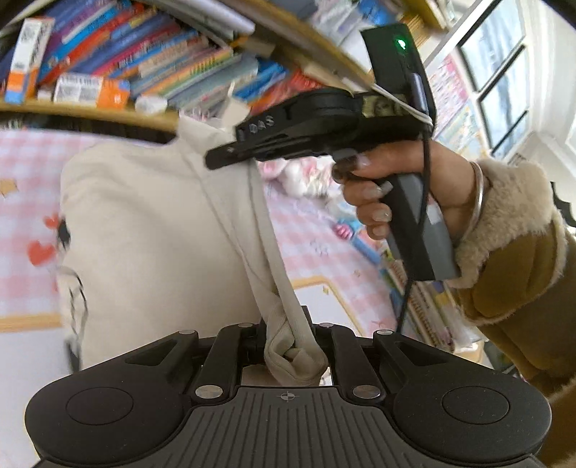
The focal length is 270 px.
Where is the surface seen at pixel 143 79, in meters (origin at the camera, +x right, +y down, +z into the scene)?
(-0.282, -0.328, 0.392)

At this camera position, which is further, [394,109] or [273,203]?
[273,203]

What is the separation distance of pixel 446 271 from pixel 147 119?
50.5 centimetres

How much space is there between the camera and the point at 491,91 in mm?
1124

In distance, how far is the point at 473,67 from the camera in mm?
918

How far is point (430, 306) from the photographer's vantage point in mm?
494

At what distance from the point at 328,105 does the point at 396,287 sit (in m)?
0.498

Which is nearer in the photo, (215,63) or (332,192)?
(215,63)

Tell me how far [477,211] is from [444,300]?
379 millimetres

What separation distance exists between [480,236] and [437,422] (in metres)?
0.168

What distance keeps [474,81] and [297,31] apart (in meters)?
1.281

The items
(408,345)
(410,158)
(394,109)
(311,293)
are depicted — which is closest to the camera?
(408,345)

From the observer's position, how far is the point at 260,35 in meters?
0.479

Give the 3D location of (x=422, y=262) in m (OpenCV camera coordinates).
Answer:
(0.097, 0.010, 0.179)

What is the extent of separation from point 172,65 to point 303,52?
12.43 inches

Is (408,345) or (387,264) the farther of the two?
(387,264)

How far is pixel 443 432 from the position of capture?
0.040 meters

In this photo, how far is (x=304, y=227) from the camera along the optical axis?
0.506 meters

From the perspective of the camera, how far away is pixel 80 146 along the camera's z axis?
302 millimetres

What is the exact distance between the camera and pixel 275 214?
0.482 metres

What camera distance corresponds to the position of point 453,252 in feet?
0.581

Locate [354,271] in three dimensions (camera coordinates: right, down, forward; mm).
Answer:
(124, 44, 498)

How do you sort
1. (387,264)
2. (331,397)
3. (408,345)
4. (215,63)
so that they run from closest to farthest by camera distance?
(331,397)
(408,345)
(215,63)
(387,264)
